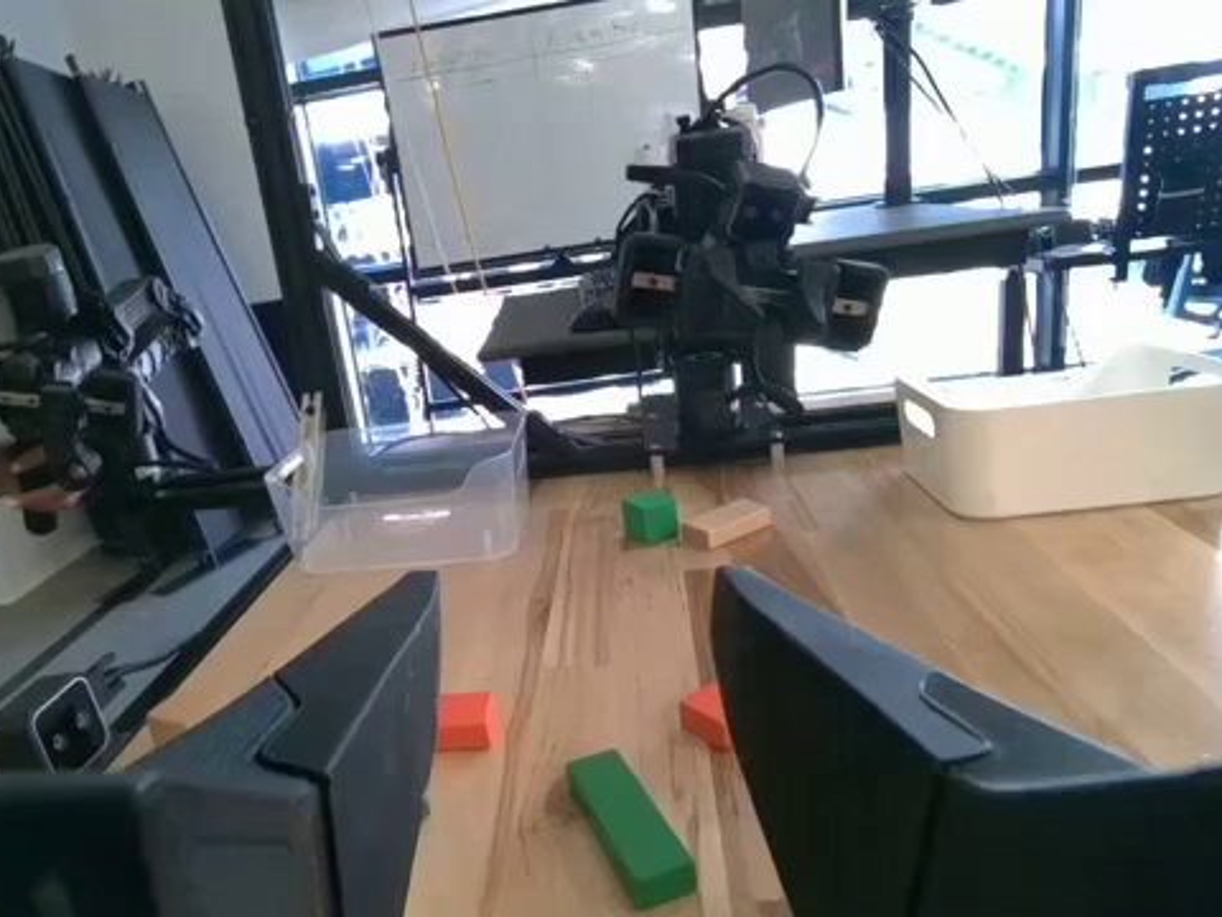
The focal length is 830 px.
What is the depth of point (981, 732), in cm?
6.4
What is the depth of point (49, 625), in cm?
271.5
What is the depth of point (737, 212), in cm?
58.5
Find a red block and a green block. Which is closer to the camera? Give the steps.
Red block: pixel (703, 717), depth ≈ 39.4 cm
Green block: pixel (647, 852), depth ≈ 31.6 cm
Comparison: 31.6 < 39.4
Closer to the camera: green block
